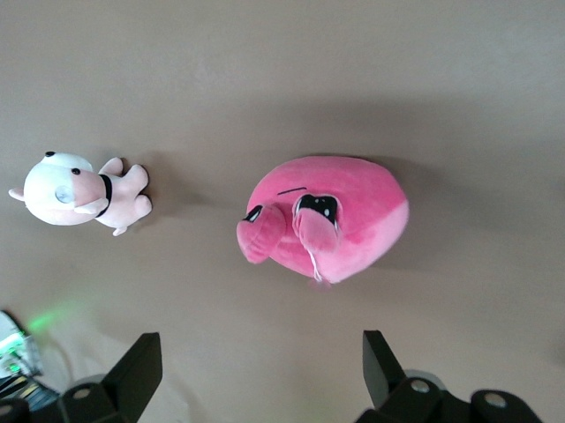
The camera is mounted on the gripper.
- Find the real distance, not the image one, between point (142, 41) and point (104, 292). Use a full sentence.
- Point (104, 292) lies at a distance from point (142, 41) of about 55.8 cm.
- the depth at point (142, 41)? Use a full sentence.
- Point (142, 41) lies at roughly 52.4 cm from the camera.
- point (291, 264) vs point (223, 39), which is further away
Use a full sentence.
- Comparing point (223, 39) and point (291, 264), the more distant object is point (223, 39).
- From where this photo was taken, how far away is point (85, 25)? Use a full sentence.
- Relative to the camera, point (85, 25) sits at a depth of 56.2 cm.
